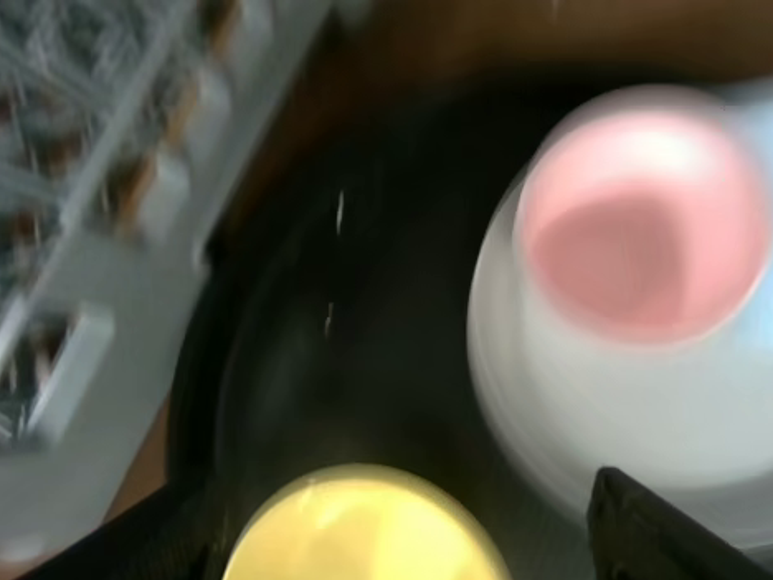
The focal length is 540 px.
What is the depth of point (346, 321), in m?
0.272
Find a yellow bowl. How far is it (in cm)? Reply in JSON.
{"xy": [359, 531], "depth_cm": 22.6}
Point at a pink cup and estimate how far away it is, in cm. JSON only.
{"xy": [644, 213], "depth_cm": 24.8}
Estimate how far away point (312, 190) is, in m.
0.277
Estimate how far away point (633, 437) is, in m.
0.239
